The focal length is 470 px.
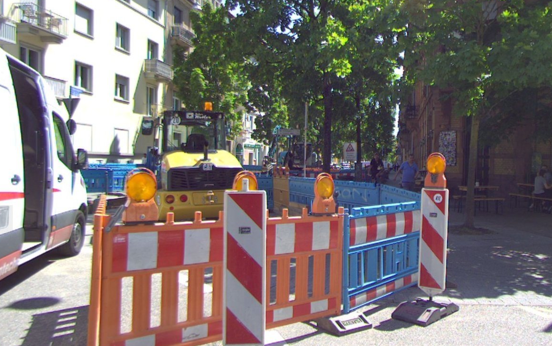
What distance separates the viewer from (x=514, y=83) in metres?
9.56

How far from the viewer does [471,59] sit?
8151 mm

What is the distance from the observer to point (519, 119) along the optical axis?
1380 cm

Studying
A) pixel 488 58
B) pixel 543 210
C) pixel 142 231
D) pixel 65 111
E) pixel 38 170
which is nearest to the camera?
pixel 38 170

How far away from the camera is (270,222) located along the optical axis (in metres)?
3.42

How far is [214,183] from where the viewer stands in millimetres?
9020

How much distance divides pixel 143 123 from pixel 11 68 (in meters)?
31.9

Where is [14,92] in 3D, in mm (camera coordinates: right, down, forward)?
(-2195, -665, 4318)

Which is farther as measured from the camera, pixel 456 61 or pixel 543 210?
pixel 543 210

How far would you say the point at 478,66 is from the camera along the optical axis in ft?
26.2

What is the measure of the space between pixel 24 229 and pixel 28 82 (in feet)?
4.30

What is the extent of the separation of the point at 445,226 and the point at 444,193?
35 centimetres

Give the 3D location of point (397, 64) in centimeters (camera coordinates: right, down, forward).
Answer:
(267, -229, 1003)

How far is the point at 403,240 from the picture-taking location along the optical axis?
4.98m

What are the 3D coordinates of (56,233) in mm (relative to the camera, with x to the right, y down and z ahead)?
(-2749, 738, 6399)

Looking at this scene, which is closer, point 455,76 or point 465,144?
point 455,76

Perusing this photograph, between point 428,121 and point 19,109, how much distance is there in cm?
2481

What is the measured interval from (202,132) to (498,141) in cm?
987

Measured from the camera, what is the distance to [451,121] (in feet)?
61.6

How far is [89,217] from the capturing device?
23.9 feet

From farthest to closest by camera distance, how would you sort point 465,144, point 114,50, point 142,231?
point 114,50
point 465,144
point 142,231

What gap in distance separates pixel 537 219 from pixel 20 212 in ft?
37.3

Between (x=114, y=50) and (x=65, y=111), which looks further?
(x=114, y=50)
